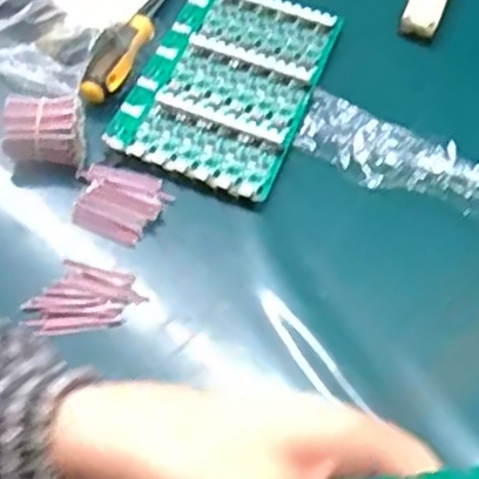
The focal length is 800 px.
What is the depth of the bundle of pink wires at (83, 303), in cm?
50.1
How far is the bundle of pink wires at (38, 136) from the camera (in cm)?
55.3
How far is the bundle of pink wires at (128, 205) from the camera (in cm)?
54.2
